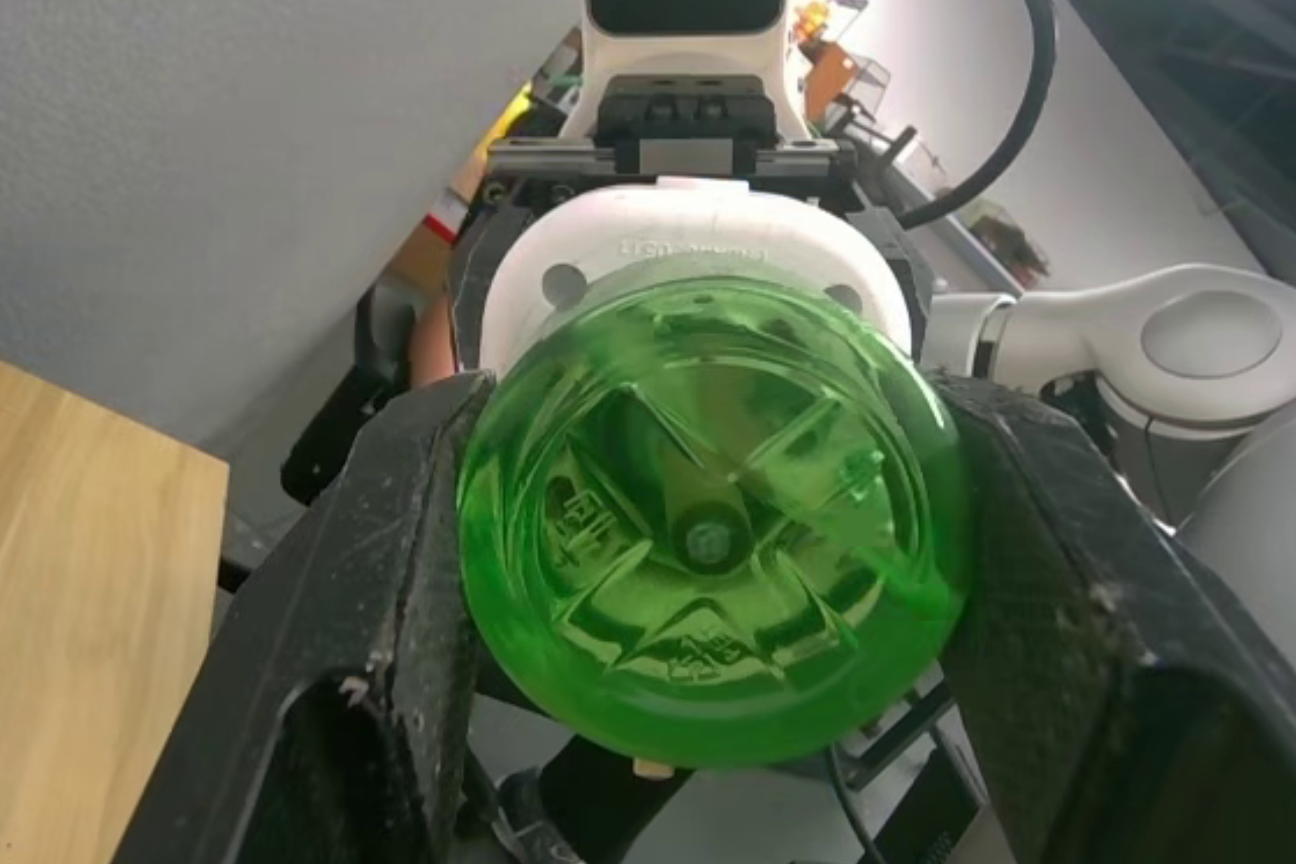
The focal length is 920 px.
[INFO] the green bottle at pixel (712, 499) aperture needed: 4.4 cm
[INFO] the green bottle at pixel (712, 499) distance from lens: 8.2 cm
